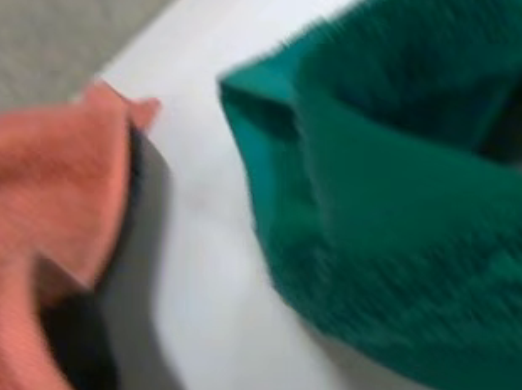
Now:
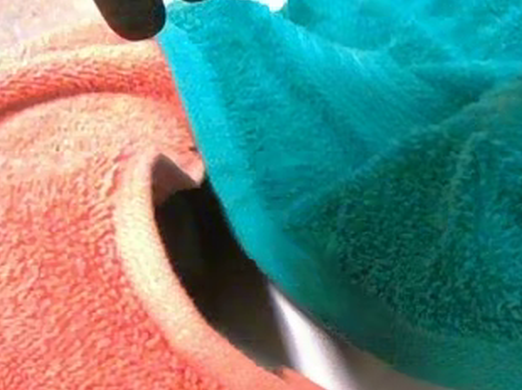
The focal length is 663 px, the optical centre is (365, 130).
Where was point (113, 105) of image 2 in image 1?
[11, 200]
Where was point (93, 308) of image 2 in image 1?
out of view
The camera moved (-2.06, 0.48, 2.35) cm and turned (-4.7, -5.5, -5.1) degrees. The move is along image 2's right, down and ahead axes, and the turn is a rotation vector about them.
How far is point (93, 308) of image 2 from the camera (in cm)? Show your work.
In image 1: out of view, so can't triangulate
Depth: about 14.2 cm
